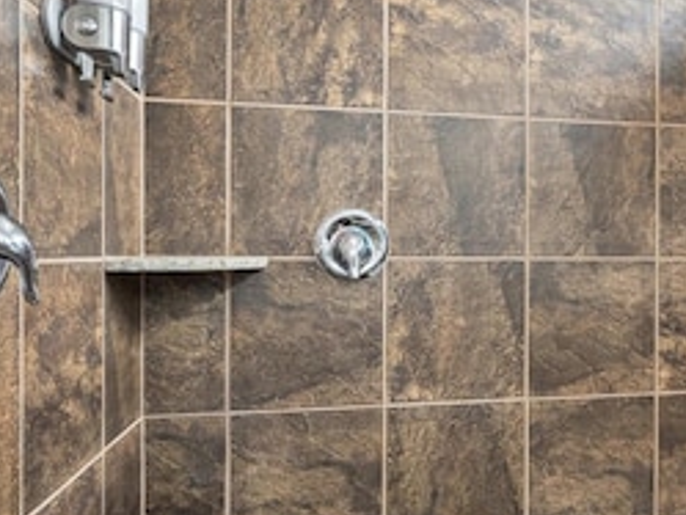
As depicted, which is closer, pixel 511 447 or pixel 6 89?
pixel 6 89

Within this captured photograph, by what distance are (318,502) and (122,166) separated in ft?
2.54

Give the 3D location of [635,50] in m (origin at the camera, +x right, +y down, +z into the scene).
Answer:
(0.68, -0.48, 1.45)

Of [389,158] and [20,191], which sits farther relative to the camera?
[389,158]

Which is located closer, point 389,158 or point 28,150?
point 28,150

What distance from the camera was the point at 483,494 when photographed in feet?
4.80

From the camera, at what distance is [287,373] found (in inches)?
58.3

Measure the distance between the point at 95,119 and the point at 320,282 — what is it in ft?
1.69

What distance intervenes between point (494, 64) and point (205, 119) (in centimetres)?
62

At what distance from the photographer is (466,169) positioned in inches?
57.3

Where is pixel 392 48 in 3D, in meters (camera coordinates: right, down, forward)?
(0.12, -0.45, 1.46)

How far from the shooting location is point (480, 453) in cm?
146

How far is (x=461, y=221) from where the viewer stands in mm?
1455

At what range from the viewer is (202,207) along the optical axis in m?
1.48

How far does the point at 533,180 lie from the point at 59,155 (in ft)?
2.94

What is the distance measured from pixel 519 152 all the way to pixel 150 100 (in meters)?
0.77

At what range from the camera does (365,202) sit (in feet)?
4.80

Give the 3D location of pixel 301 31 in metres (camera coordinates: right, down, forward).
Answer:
(-0.06, -0.47, 1.47)

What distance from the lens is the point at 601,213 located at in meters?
1.45

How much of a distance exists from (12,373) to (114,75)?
1.65 feet

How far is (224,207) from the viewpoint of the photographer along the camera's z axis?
148 cm
